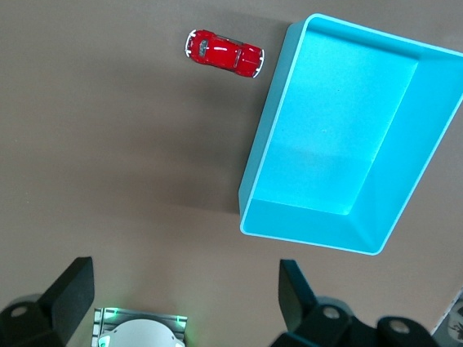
> How wide is the red beetle toy where the fingers would close on it?
1.6 inches.
> The blue box or the red beetle toy: which one is nearer the camera?
The red beetle toy.
> distance the blue box near (355, 135) and the red beetle toy near (224, 52)
10.7 inches.
